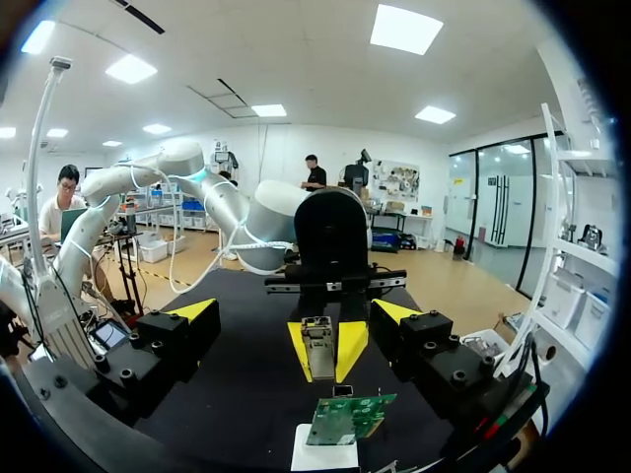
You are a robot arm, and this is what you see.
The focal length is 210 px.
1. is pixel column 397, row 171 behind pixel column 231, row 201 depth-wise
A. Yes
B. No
A
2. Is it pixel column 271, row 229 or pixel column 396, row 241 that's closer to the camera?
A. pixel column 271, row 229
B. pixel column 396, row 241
A
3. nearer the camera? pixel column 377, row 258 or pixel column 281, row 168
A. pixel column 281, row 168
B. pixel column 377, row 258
B
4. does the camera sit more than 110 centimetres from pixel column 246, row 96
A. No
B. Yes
B
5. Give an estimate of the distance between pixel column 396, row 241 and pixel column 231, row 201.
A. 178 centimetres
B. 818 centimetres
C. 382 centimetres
C
